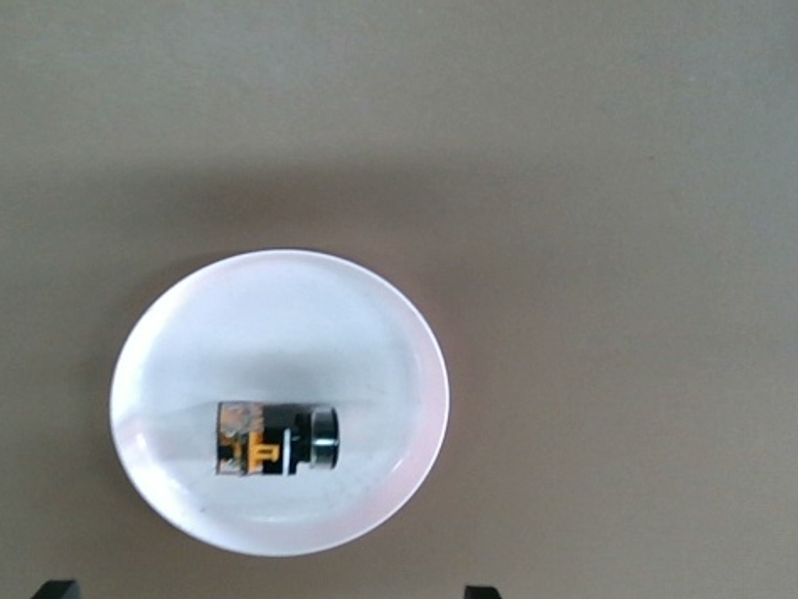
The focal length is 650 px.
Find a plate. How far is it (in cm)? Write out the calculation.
Position in the image: (273, 327)
Edges: (110, 402), (448, 402)
Size in pixels = 448 − 110 = 338 px
True size ≈ 18.6 cm
Distance from the camera = focal length × true size ÷ size in pixels = 650 × 18.6 ÷ 338 = 35.8 cm
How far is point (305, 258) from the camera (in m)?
0.34
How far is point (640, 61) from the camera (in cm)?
32.8
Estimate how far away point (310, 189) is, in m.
0.34
